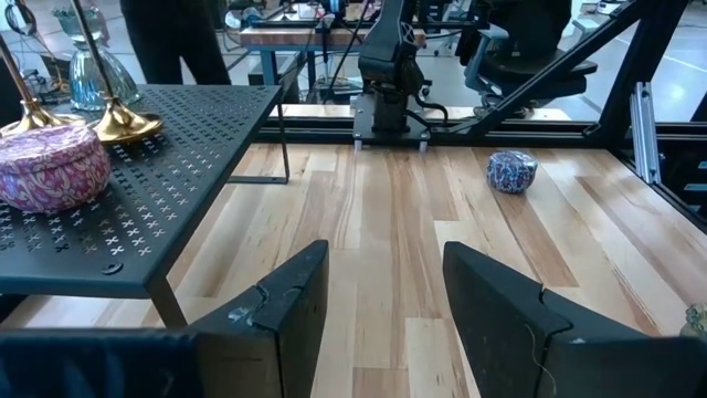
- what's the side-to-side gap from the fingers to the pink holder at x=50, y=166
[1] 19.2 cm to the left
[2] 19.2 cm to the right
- 1
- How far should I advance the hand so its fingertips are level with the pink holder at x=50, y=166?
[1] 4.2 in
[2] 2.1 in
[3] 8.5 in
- 1
